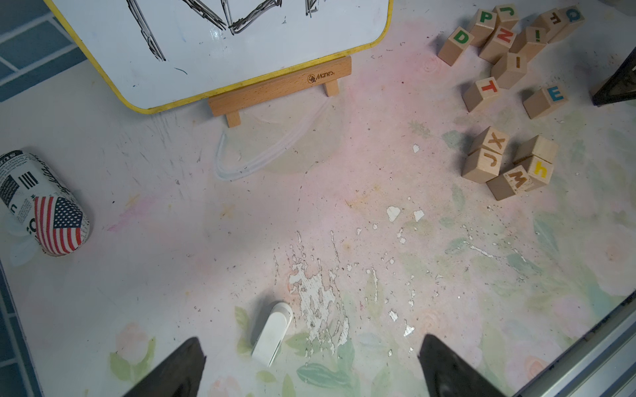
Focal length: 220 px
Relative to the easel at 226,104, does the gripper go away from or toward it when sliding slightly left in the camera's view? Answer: toward
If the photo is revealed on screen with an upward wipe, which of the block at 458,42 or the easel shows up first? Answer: the easel
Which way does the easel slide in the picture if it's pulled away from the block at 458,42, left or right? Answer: left
